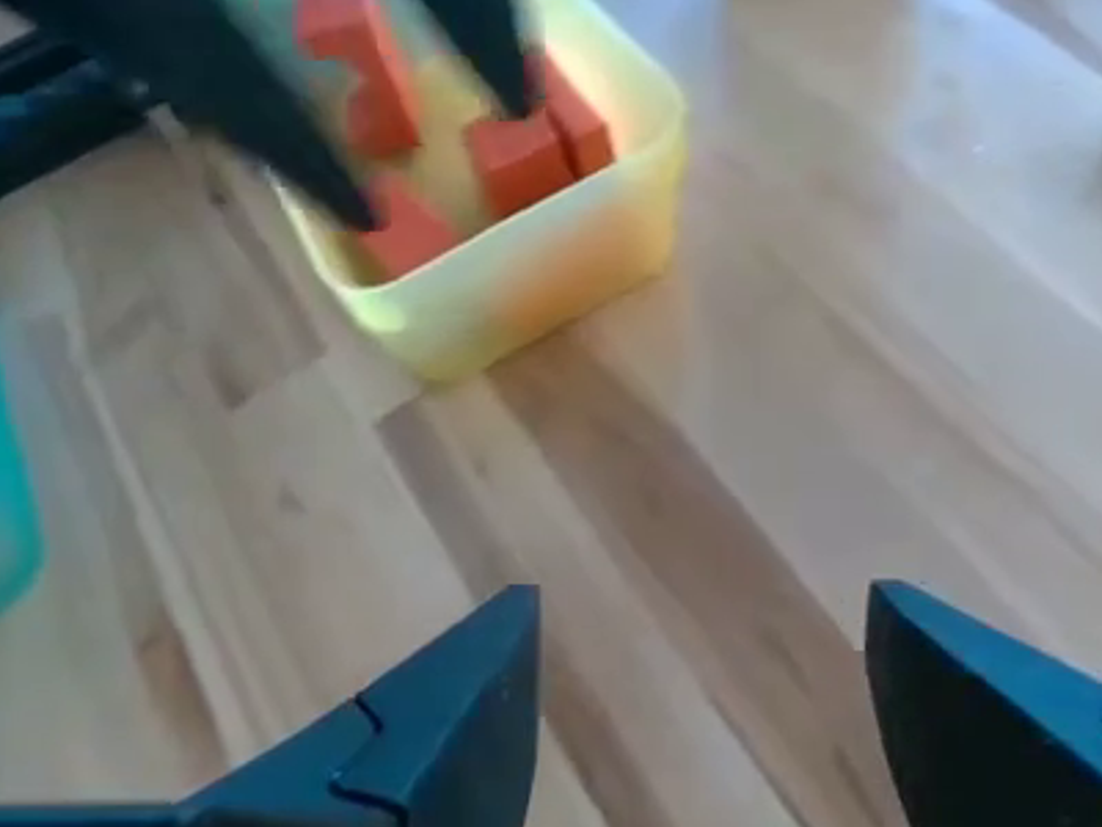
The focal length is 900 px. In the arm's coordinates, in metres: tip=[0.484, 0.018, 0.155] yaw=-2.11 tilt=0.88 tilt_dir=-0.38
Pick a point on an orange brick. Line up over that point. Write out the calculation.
Orange brick: pixel (577, 119)
Where the gripper would land: (769, 811)
Error right in the image ≈ -0.052 m
Error up in the image ≈ 0.236 m
Image right, in the arm's axes = (cos(yaw), sin(yaw)) = (cos(-2.11), sin(-2.11)) = (-0.513, -0.858)
Image up, in the arm's axes = (-sin(yaw), cos(yaw)) = (0.858, -0.513)
Move = error right × image right + error up × image up = -0.052 × (-0.513, -0.858) + 0.236 × (0.858, -0.513) = (0.229, -0.076) m
Target = tip + move = (0.484, 0.018) + (0.229, -0.076) = (0.713, -0.058) m
Length of the move = √(0.229² + (-0.076)²) = 0.241 m
Lined up before the move (within 0.02 m)? 0.241 ≥ 0.02, so no
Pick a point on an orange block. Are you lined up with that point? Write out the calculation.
Orange block: pixel (522, 175)
Where the gripper would land: (769, 811)
Error right in the image ≈ -0.075 m
Error up in the image ≈ 0.220 m
Image right, in the arm's axes = (cos(yaw), sin(yaw)) = (cos(-2.11), sin(-2.11)) = (-0.513, -0.858)
Image up, in the arm's axes = (-sin(yaw), cos(yaw)) = (0.858, -0.513)
Move = error right × image right + error up × image up = -0.075 × (-0.513, -0.858) + 0.220 × (0.858, -0.513) = (0.227, -0.049) m
Target = tip + move = (0.484, 0.018) + (0.227, -0.049) = (0.711, -0.031) m
Length of the move = √(0.227² + (-0.049)²) = 0.232 m
Lined up (within 0.02 m)? 0.232 ≥ 0.02, so no
